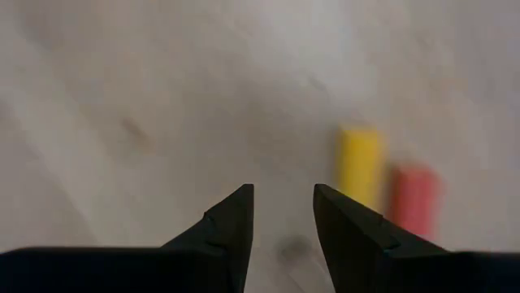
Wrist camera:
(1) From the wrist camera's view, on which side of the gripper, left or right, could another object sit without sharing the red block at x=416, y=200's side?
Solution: Left.
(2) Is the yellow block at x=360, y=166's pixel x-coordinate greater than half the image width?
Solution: Yes.
